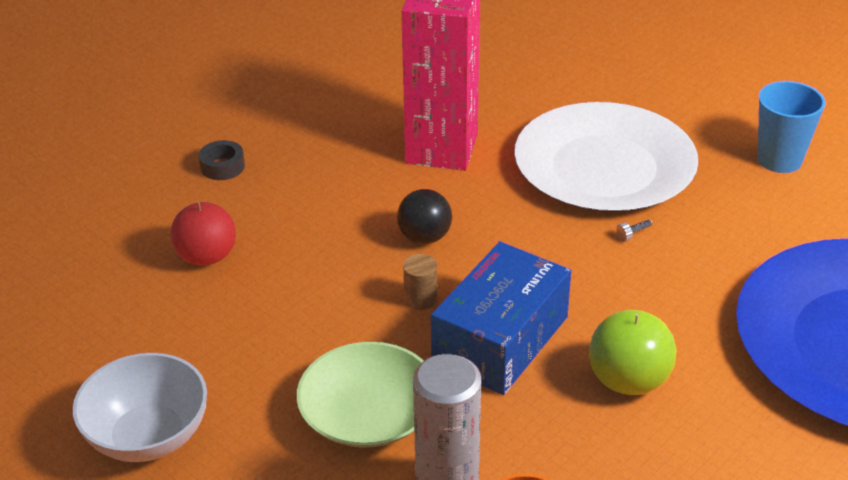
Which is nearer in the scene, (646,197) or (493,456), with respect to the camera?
(493,456)

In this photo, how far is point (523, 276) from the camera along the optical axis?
120.2 centimetres

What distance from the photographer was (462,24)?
1313 mm

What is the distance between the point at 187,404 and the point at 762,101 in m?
0.68

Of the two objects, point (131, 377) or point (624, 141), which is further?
point (624, 141)

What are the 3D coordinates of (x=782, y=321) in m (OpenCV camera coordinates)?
(0.340, 0.077, 1.231)

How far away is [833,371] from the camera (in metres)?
1.19

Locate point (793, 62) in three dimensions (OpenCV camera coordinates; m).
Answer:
(0.454, -0.218, 1.593)

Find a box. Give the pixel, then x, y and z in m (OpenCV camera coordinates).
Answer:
(440, 81), at (0.017, -0.166, 1.362)

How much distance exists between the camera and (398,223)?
131.9 centimetres

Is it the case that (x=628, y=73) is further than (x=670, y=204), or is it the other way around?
(x=628, y=73)

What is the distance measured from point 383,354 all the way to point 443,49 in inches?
13.42

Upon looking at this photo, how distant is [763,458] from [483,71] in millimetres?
653

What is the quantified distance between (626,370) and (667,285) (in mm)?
182

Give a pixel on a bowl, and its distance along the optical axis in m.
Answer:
(140,406), 1.162 m

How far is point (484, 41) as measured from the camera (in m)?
1.64

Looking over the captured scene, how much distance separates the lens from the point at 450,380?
1.00m

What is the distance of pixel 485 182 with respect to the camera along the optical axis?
1415 mm

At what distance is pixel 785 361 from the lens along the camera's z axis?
118.6 cm
